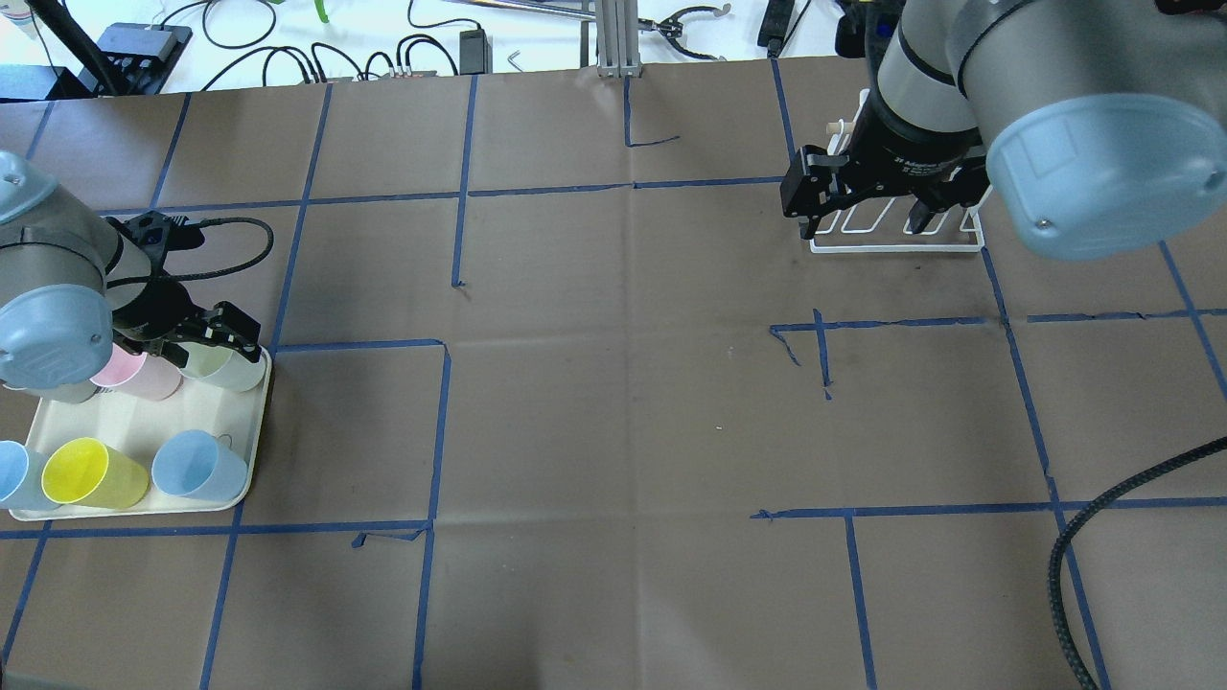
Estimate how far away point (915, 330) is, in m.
0.86
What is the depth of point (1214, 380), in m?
0.82
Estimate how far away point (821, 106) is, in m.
1.03
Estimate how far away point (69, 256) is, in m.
0.53
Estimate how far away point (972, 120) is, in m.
0.39
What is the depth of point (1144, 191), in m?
0.25
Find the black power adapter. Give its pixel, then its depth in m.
(474, 46), 1.217 m
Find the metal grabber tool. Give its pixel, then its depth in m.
(671, 27), 1.209 m
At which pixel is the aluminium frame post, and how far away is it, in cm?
(618, 56), 103.2 cm
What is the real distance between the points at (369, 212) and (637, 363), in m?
0.47
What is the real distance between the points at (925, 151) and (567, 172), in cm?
65.0
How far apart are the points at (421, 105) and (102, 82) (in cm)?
62.8
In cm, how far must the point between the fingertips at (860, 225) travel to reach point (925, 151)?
15.9
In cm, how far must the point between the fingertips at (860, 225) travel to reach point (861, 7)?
18.0
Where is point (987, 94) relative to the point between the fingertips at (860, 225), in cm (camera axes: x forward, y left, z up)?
-28.0, 4.5, 0.9
